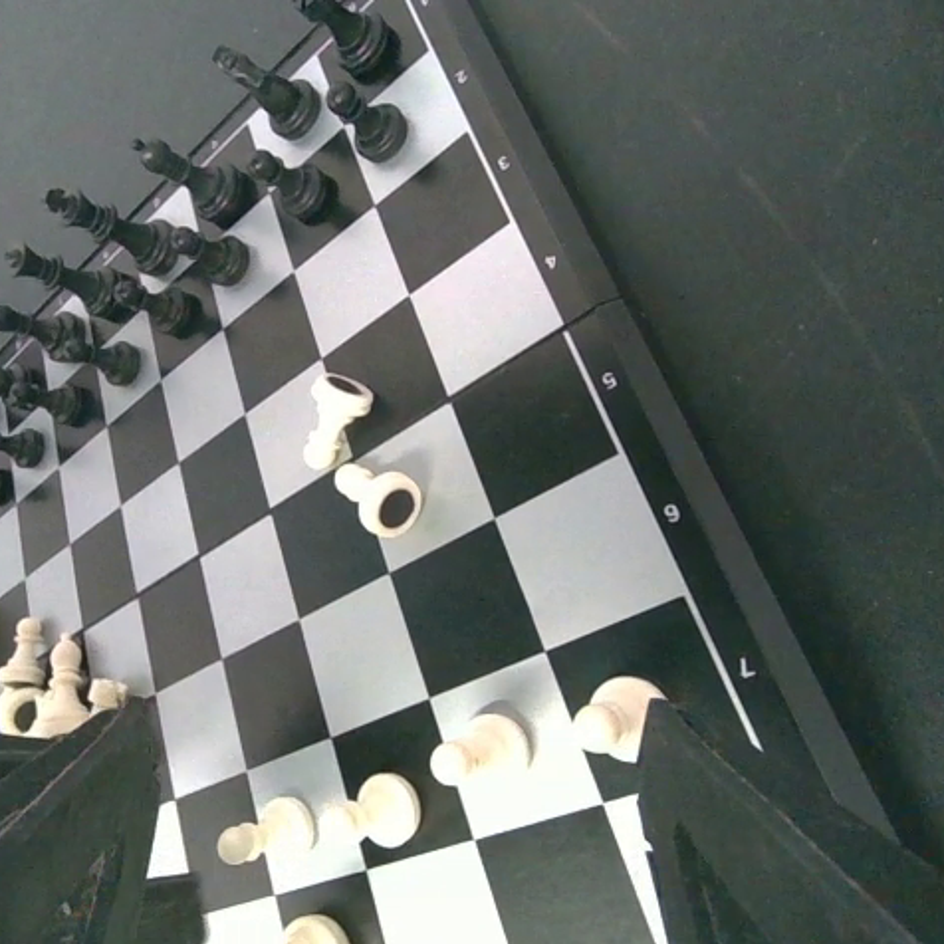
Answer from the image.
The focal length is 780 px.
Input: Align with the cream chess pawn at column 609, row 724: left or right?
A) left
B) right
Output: B
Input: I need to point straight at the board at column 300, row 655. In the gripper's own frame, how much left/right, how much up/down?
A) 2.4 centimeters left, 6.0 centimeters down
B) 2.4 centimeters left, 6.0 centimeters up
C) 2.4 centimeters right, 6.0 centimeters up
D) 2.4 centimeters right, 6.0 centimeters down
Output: A
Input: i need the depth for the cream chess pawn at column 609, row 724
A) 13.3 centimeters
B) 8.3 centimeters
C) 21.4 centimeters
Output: A
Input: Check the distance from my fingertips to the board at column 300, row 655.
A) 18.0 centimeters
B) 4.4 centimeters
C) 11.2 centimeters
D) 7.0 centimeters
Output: C
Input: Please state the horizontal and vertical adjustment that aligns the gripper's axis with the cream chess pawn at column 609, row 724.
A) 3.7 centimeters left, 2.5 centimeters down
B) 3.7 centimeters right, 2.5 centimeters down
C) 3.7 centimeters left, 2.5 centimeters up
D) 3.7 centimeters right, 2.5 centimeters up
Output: B
